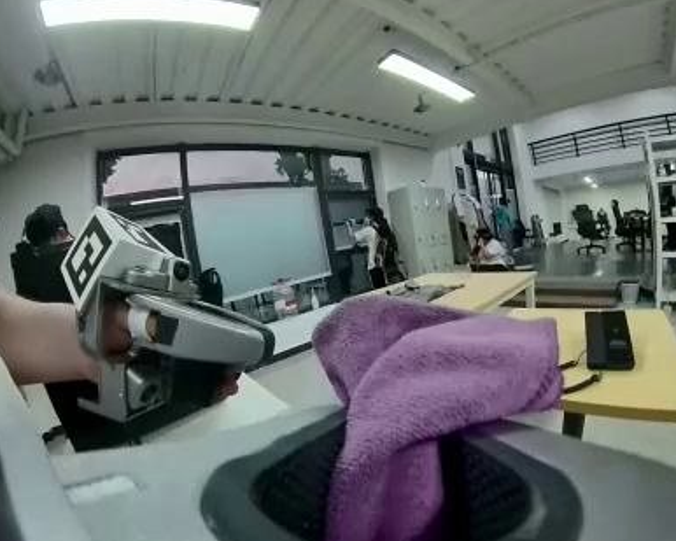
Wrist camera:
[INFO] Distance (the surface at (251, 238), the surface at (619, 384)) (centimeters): 329
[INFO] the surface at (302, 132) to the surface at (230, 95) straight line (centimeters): 96
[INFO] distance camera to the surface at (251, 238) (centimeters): 314
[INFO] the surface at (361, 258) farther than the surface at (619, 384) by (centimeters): 354
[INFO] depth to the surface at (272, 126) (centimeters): 290
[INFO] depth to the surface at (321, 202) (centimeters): 357
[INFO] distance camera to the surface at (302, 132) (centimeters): 313
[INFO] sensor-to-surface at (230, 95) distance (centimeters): 246
